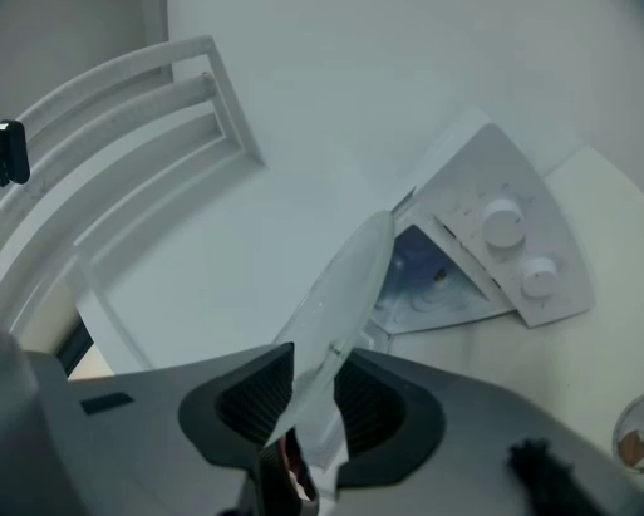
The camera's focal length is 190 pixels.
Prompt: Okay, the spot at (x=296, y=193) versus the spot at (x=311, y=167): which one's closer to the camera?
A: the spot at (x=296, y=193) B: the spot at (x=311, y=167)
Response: B

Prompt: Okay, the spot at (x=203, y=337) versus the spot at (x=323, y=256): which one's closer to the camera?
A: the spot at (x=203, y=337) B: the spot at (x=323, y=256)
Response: A

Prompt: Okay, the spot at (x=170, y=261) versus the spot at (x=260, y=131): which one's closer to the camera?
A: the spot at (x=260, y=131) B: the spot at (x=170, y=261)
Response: B

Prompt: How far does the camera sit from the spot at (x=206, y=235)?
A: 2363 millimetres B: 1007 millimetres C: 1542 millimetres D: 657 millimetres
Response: D

